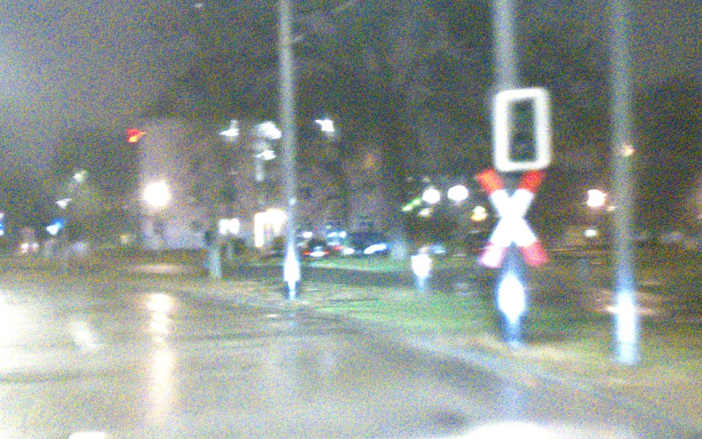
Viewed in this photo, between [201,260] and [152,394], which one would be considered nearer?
[152,394]

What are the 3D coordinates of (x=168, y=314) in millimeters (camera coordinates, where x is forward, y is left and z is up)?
(15357, 3621, -1791)

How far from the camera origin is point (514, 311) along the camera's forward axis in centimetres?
1499

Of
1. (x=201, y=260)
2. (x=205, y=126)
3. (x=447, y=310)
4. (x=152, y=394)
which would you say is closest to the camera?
(x=152, y=394)

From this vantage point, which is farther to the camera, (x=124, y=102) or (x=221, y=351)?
(x=124, y=102)

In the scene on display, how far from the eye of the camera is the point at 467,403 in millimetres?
7075

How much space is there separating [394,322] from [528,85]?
24666 mm

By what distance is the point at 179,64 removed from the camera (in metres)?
23.3

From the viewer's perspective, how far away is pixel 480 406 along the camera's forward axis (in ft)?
22.8

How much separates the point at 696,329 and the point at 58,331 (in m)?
9.94

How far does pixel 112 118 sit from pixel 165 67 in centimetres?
418

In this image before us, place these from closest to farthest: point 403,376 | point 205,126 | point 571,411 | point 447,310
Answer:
point 571,411
point 403,376
point 447,310
point 205,126

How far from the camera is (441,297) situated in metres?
18.2

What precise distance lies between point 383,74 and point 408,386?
20.4 metres

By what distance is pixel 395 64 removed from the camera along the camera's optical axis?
30.7 m

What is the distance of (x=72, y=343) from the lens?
436 inches

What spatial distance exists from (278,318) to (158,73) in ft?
34.5

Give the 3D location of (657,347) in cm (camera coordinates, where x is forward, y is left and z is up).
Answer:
(960, -376, -150)

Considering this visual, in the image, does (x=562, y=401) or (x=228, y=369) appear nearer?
(x=562, y=401)

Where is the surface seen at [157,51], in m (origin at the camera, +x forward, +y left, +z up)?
(25.60, 6.36, 5.25)

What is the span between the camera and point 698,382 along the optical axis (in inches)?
285

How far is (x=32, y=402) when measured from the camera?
7153 millimetres

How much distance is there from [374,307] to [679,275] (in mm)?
11406
